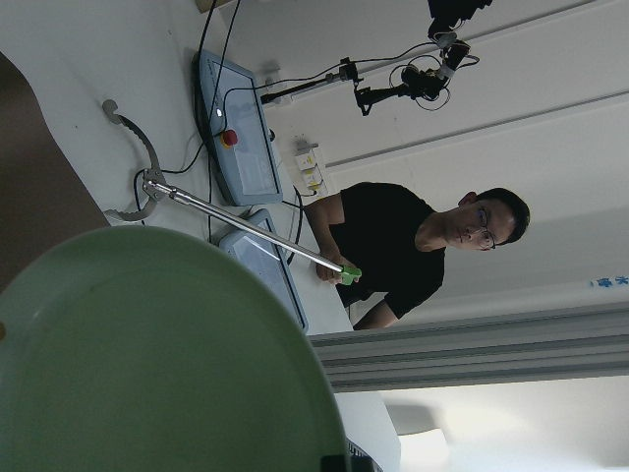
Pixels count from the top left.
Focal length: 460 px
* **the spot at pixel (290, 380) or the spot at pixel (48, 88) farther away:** The spot at pixel (48, 88).
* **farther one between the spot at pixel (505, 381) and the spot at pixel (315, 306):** The spot at pixel (315, 306).
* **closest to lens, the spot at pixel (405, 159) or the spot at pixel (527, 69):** The spot at pixel (527, 69).
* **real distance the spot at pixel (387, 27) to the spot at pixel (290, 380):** 2.204 m.
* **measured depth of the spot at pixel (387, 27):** 2.098 m.
